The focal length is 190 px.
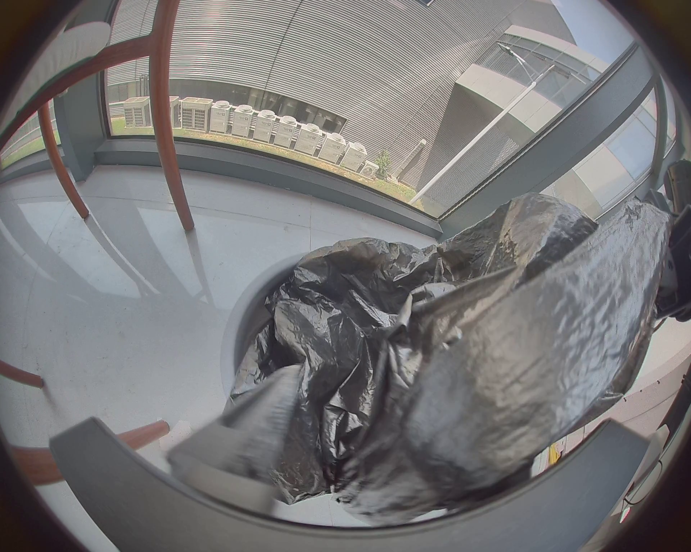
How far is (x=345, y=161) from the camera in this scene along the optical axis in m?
0.574

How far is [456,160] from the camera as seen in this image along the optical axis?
575 mm

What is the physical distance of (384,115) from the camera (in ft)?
1.432

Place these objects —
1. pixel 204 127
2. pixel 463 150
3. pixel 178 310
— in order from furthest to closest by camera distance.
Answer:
1. pixel 463 150
2. pixel 204 127
3. pixel 178 310

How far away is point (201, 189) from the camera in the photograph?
0.406 metres

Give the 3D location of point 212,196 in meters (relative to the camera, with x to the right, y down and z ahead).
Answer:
(-0.359, -0.217, 0.417)

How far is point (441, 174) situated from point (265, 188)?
0.652 metres

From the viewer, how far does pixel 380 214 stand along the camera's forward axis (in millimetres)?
701

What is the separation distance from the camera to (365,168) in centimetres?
60.2

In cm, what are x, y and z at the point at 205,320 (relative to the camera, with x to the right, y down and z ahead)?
(-27.4, 8.7, 30.8)

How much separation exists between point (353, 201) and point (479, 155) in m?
0.530

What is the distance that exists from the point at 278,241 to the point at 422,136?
564 mm

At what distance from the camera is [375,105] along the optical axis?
41.1 centimetres

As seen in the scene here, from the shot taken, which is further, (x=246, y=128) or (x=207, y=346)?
(x=246, y=128)

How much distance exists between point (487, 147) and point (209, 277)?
972 millimetres

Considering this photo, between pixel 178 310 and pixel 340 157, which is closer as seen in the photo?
pixel 178 310

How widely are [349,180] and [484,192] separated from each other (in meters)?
0.586

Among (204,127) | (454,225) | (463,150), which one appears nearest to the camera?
(204,127)

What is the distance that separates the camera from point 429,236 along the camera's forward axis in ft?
2.798

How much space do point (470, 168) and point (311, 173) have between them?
2.044 ft

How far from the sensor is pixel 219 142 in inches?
16.76

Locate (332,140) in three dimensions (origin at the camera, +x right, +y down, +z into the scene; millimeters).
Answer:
(-42, -422, 502)
